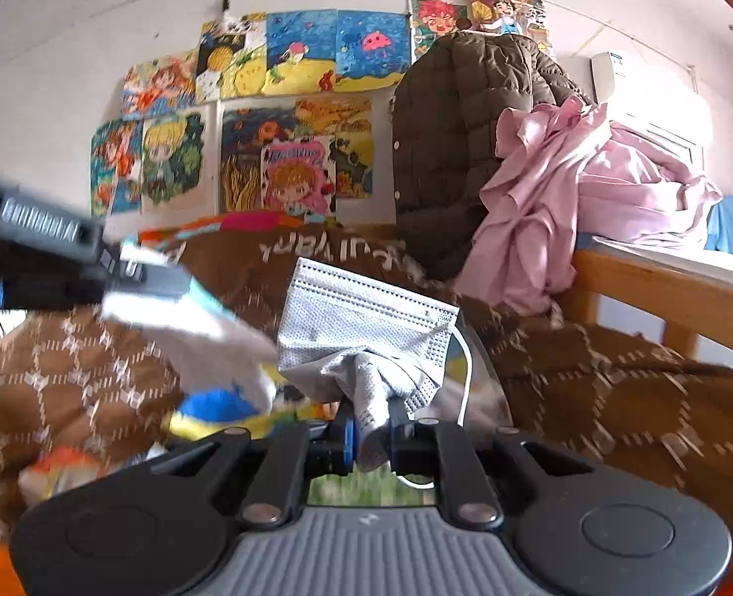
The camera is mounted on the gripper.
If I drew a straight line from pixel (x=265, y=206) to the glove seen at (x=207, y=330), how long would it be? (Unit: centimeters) approx 111.6 centimeters
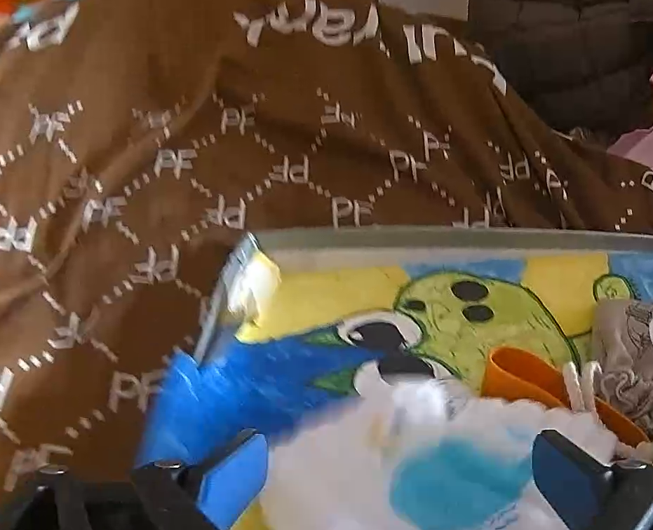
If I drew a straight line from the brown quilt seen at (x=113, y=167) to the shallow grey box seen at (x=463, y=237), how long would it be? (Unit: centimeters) approx 28.7 centimeters
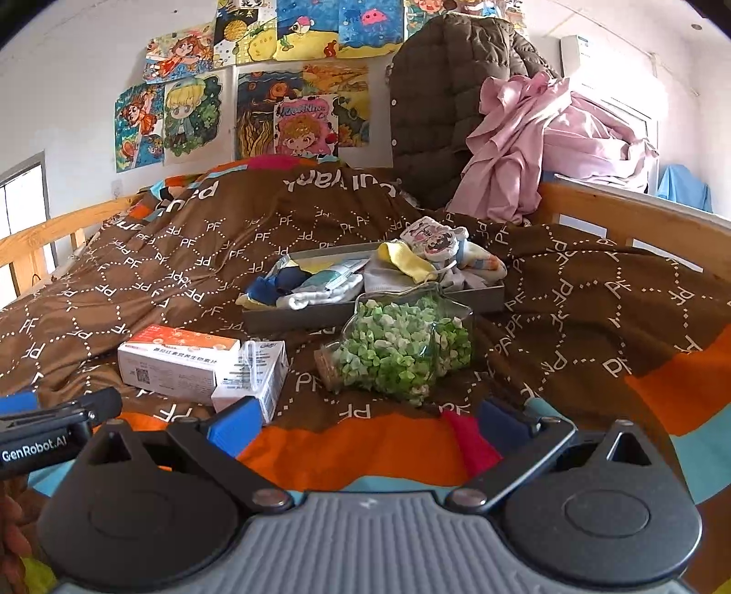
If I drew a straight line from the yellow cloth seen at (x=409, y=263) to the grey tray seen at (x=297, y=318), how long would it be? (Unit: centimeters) approx 16.5 centimeters
